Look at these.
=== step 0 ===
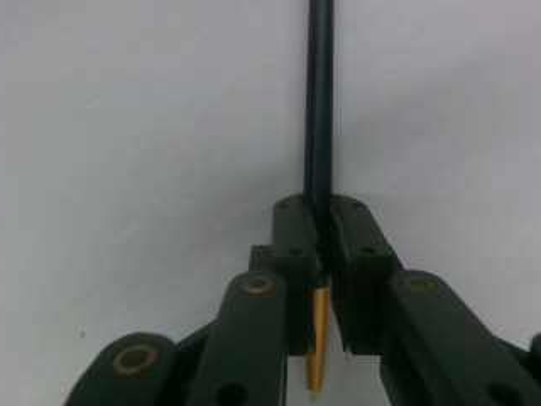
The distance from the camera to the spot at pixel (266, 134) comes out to 11 centimeters.
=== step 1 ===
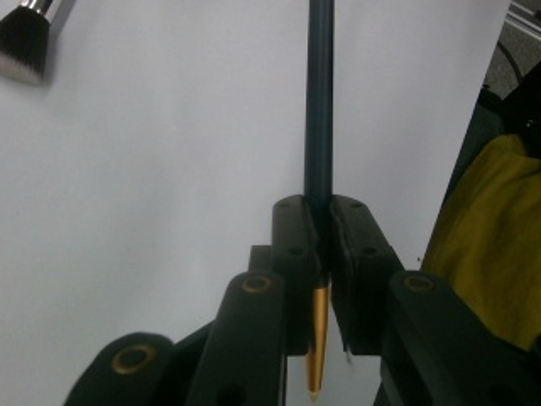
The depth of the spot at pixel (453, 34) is 22 centimeters.
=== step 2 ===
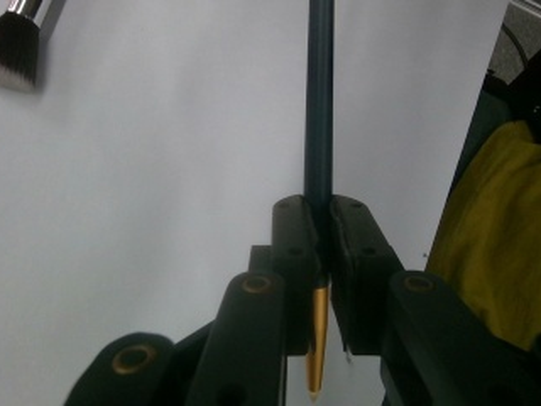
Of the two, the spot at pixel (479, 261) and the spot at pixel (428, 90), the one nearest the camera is the spot at pixel (428, 90).
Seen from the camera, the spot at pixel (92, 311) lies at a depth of 16 centimeters.
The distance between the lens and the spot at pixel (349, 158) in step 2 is 19 centimeters.
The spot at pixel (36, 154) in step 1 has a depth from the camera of 17 centimeters.
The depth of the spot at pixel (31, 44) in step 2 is 16 centimeters.
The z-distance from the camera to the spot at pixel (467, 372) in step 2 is 4 centimeters.
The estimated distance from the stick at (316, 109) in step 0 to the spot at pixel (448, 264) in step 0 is 7 centimeters.
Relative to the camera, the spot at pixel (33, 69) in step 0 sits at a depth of 10 centimeters.
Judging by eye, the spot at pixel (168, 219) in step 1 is 17 centimeters from the camera.
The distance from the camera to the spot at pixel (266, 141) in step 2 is 18 centimeters.
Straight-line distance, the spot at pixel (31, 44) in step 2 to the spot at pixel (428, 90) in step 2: 20 centimeters.
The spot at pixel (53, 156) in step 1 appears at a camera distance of 17 centimeters.
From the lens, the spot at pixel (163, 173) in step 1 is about 18 centimeters away.
